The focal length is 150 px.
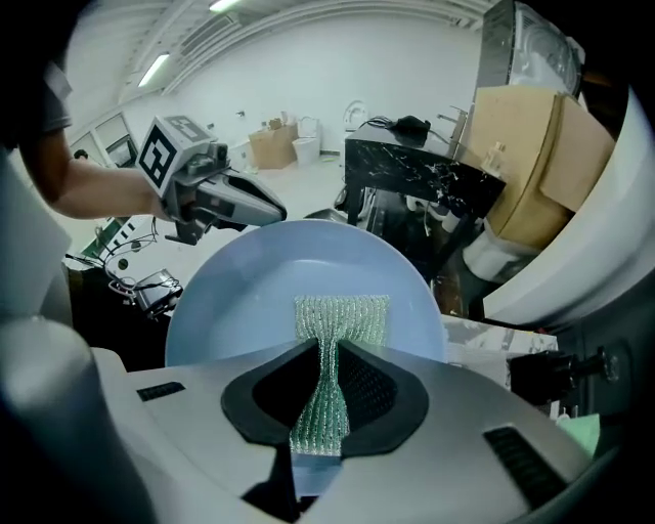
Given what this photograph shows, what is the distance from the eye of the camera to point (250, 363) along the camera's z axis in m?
0.068

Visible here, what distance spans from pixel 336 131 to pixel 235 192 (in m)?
2.984

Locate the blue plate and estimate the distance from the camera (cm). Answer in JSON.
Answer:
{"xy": [256, 297], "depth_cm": 17.5}

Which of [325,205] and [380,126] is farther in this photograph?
[325,205]

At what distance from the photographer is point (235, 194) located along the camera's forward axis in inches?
5.98

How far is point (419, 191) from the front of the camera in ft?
1.390

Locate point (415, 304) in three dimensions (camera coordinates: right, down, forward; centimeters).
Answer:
(8.1, 3.8, 13.0)

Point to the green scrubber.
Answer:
(333, 349)

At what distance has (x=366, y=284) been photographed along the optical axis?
16.5cm

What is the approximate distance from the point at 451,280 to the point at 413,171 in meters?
0.658

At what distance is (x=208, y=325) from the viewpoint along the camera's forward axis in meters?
0.142

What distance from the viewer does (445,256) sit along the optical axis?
0.593 metres

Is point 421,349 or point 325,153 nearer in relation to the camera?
point 421,349

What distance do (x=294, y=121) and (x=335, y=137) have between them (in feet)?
2.624

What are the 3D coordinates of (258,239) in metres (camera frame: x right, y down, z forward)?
(-0.085, -0.029, 0.179)

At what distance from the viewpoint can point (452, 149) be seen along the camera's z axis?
380 millimetres

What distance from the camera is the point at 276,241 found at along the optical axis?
0.601 ft

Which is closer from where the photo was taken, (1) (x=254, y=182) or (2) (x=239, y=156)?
(1) (x=254, y=182)

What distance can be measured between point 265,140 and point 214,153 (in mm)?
2714
